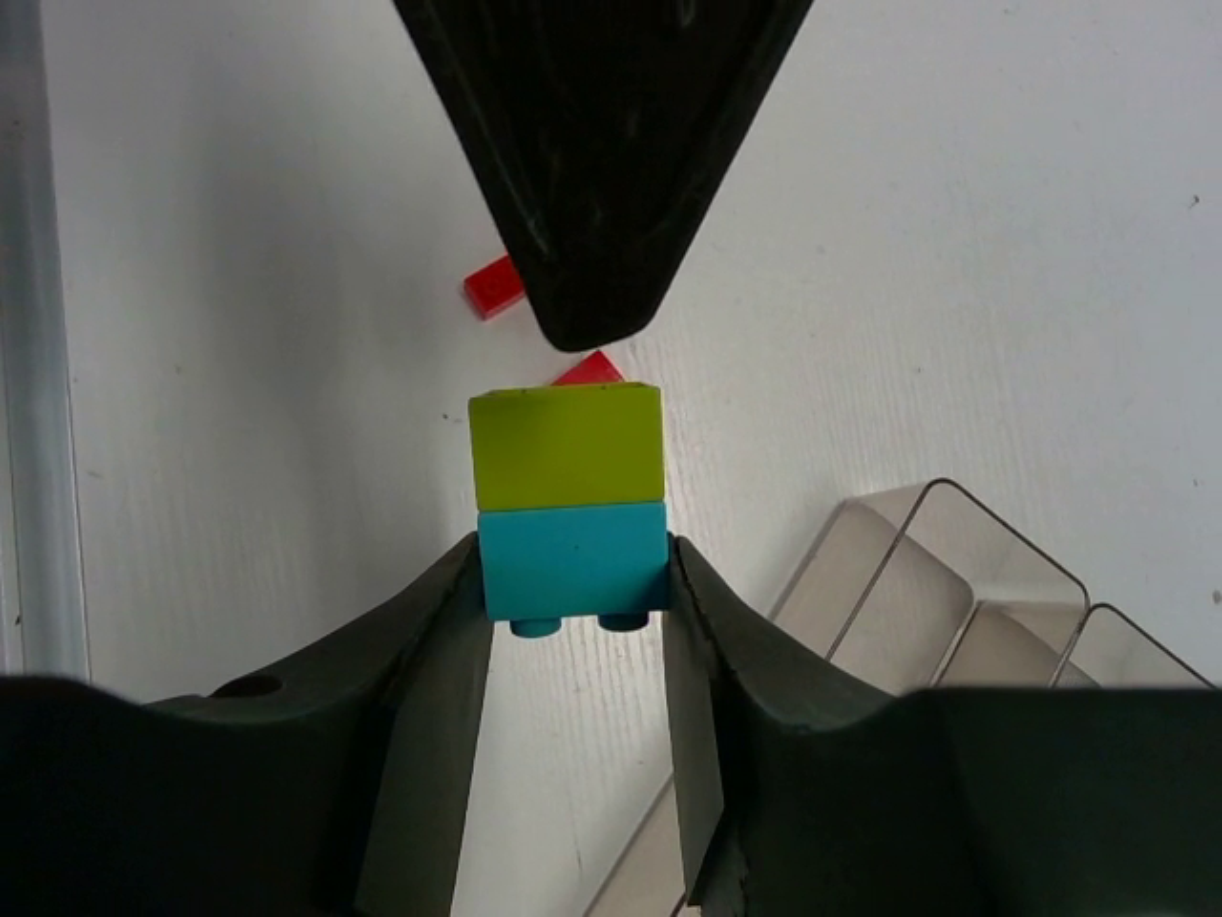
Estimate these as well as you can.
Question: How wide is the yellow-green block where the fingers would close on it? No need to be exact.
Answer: Side to side, the width of the yellow-green block is about 20 millimetres.

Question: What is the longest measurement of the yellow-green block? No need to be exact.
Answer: The longest side of the yellow-green block is approximately 31 millimetres.

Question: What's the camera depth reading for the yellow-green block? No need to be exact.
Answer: From where the picture was taken, the yellow-green block is about 123 millimetres away.

